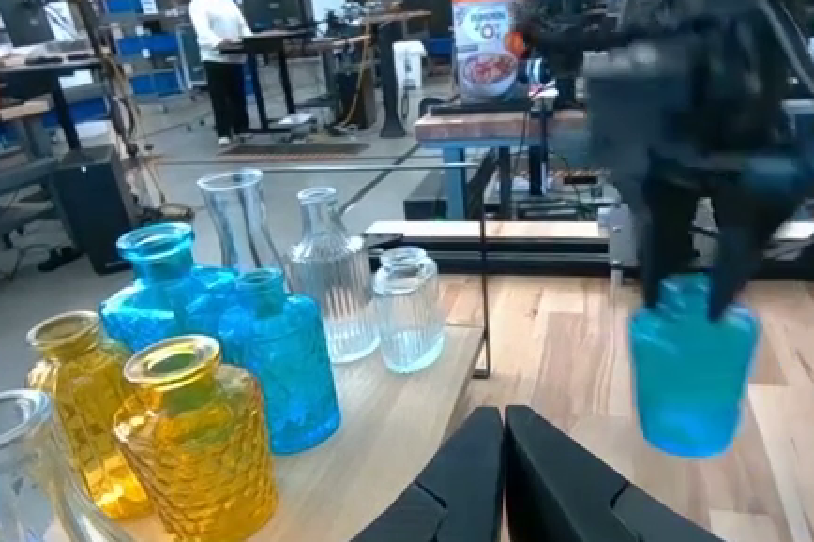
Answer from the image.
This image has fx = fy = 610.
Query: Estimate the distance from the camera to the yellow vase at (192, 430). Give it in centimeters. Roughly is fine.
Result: The yellow vase at (192, 430) sits about 29 centimetres away.
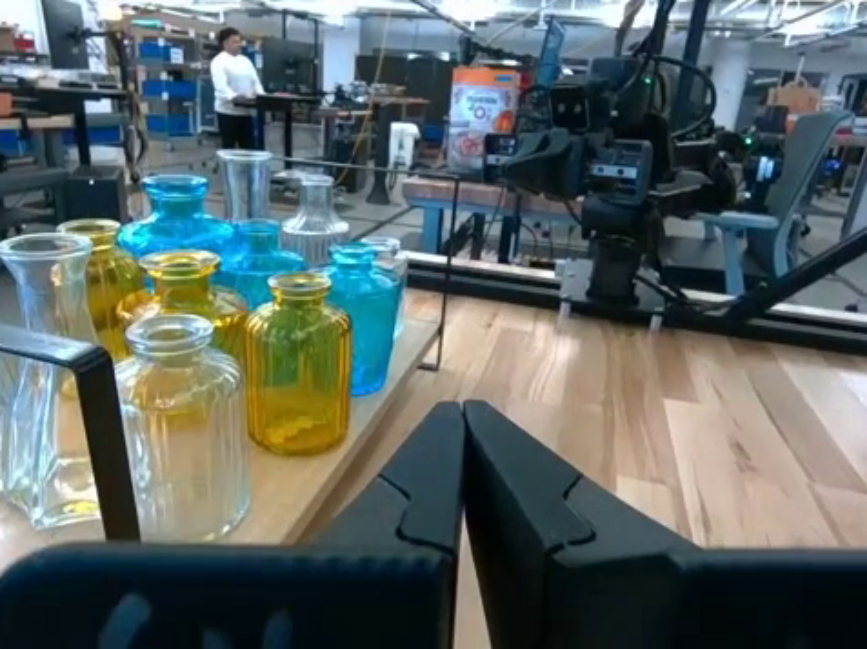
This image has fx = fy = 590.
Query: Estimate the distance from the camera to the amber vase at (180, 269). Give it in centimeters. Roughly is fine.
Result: The amber vase at (180, 269) sits about 33 centimetres away.
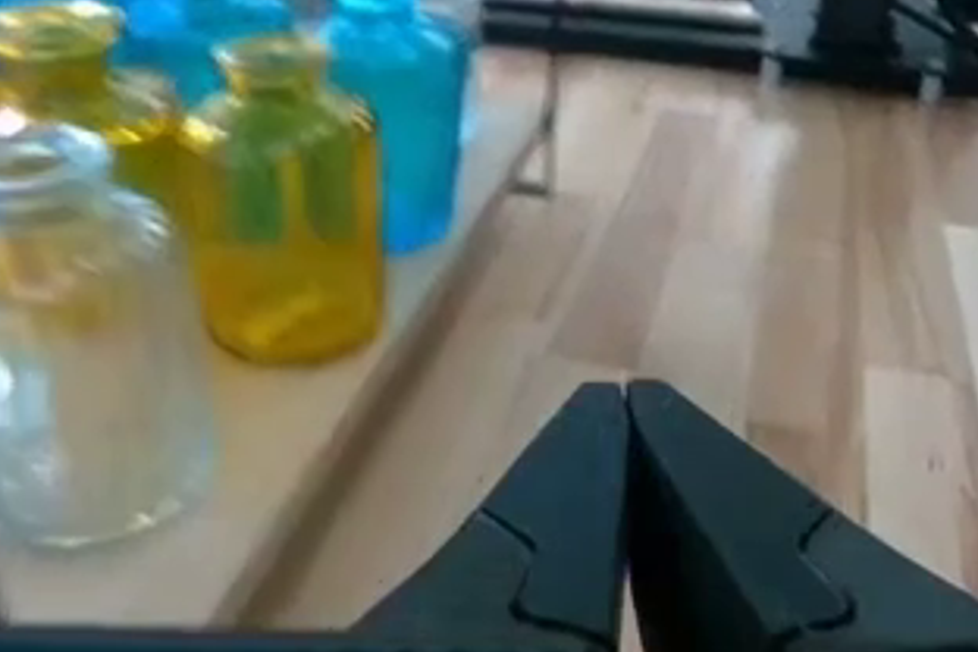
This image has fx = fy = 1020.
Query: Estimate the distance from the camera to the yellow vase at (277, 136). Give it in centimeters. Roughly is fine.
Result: The yellow vase at (277, 136) sits about 30 centimetres away.
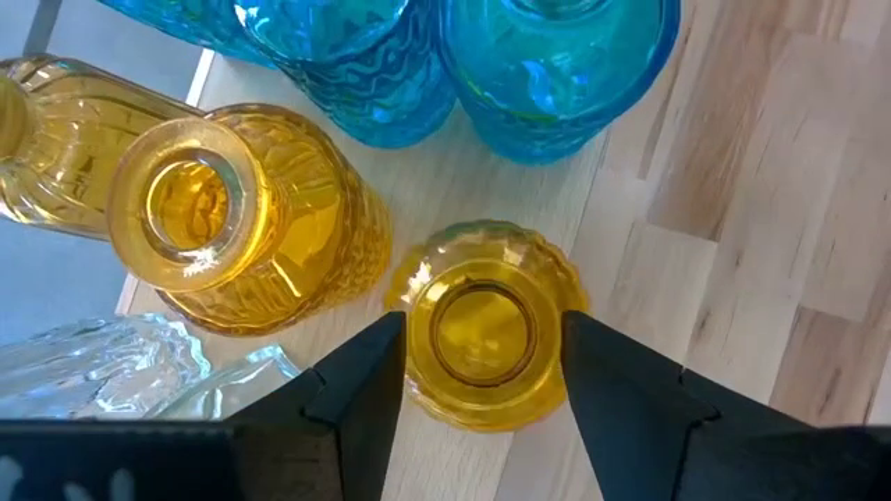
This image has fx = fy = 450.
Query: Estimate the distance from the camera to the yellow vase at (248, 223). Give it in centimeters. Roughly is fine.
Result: The yellow vase at (248, 223) sits about 11 centimetres away.
